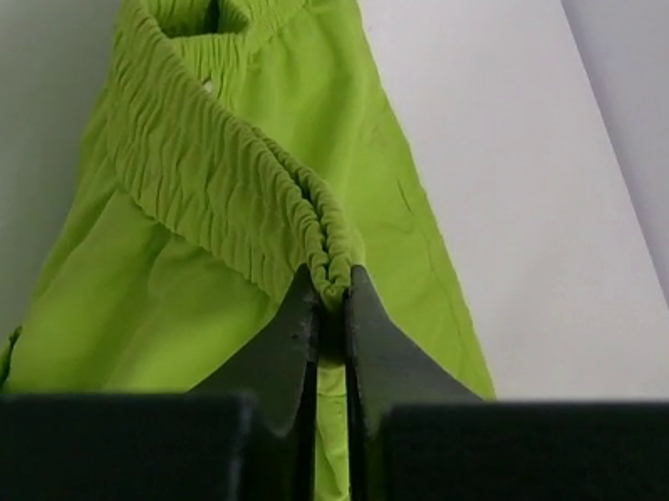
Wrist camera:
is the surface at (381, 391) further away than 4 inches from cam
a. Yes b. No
b
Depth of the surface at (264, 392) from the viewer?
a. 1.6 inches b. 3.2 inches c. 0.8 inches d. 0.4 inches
b
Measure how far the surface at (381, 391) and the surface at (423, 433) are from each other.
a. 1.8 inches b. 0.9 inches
a
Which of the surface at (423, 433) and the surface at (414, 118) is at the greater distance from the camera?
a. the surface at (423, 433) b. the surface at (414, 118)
b
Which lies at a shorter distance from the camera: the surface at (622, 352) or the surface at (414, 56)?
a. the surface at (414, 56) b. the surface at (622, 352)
a
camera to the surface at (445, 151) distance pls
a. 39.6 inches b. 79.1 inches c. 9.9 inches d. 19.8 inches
d
